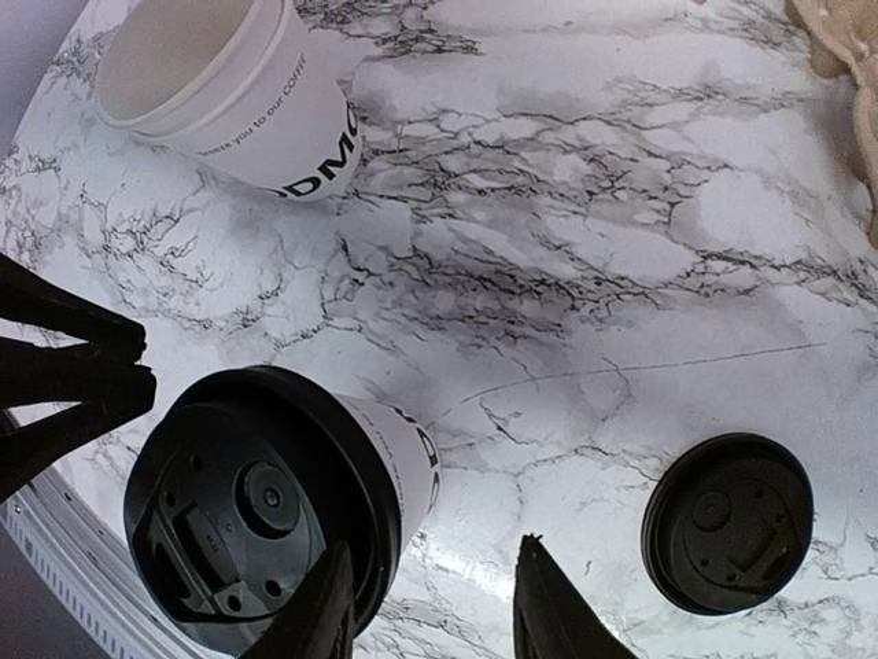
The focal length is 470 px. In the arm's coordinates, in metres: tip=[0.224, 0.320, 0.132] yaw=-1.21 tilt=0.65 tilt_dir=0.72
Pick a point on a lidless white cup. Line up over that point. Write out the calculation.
Lidless white cup: pixel (251, 103)
Spot straight below the gripper: (496, 474)
Offset right in the picture ≈ -0.073 m
Offset up in the picture ≈ 0.141 m
Picture right, in the arm's axes = (cos(yaw), sin(yaw)) = (cos(-1.21), sin(-1.21)) = (0.353, -0.936)
Picture up, in the arm's axes = (-sin(yaw), cos(yaw)) = (0.936, 0.353)
Move = offset right * picture right + offset up * picture up = -0.073 * (0.353, -0.936) + 0.141 * (0.936, 0.353) = (0.106, 0.118) m
Target = tip + move = (0.224, 0.320) + (0.106, 0.118) = (0.330, 0.438) m
Distance to move = sqrt(0.106^2 + 0.118^2) = 0.159 m
Already lined up (within 0.02 m)? 0.159 >= 0.02, so no
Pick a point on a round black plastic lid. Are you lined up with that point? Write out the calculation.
Round black plastic lid: pixel (730, 511)
Spot straight below the gripper: (496, 474)
Offset right in the picture ≈ 0.107 m
Offset up in the picture ≈ -0.018 m
Picture right, in the arm's axes = (cos(yaw), sin(yaw)) = (cos(-1.21), sin(-1.21)) = (0.353, -0.936)
Picture up, in the arm's axes = (-sin(yaw), cos(yaw)) = (0.936, 0.353)
Move = offset right * picture right + offset up * picture up = 0.107 * (0.353, -0.936) + (-0.018) * (0.936, 0.353) = (0.021, -0.107) m
Target = tip + move = (0.224, 0.320) + (0.021, -0.107) = (0.245, 0.213) m
Distance to move = sqrt(0.021^2 + (-0.107)^2) = 0.109 m
Lined up (within 0.02 m)? 0.109 >= 0.02, so no
